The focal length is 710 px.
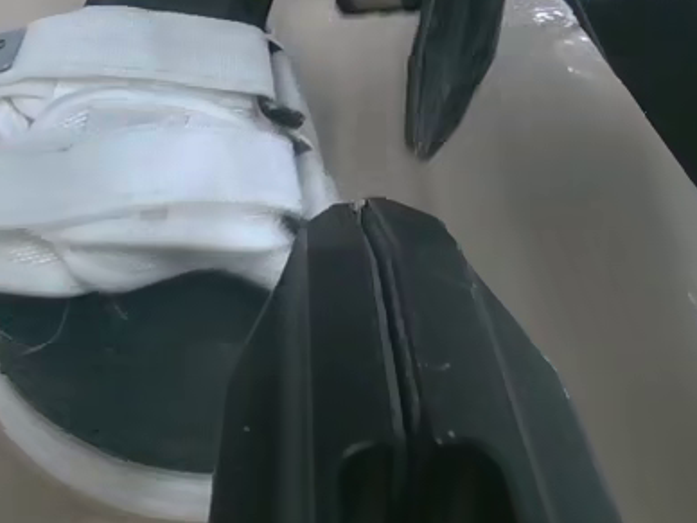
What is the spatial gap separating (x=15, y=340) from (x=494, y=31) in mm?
162

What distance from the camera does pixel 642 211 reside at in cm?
26.9

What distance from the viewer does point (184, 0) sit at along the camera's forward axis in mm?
228

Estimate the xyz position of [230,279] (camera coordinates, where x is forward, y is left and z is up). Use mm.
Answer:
(174, 29, -4)

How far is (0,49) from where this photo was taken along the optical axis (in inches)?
7.17

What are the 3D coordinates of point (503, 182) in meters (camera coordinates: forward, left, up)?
(0.269, -0.058, 0.030)

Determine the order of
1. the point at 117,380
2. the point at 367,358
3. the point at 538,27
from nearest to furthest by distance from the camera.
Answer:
the point at 367,358
the point at 117,380
the point at 538,27

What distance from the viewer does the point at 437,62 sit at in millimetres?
207

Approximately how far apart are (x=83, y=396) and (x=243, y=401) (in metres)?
0.10

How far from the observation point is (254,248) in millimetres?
166

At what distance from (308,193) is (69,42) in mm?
78

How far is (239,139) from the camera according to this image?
18.1cm

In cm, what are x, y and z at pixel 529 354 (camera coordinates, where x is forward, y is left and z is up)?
(6.8, -1.7, -0.9)

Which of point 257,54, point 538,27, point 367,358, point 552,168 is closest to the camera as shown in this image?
point 367,358

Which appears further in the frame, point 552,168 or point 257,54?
point 552,168

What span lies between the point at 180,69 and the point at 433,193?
0.352 ft

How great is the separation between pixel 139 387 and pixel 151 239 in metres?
0.03

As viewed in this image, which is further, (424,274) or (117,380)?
(117,380)

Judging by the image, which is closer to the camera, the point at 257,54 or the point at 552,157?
the point at 257,54

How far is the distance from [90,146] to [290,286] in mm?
113

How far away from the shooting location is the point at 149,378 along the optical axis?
153 millimetres

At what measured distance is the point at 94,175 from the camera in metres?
0.16

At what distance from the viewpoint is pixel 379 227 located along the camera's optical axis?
0.08m
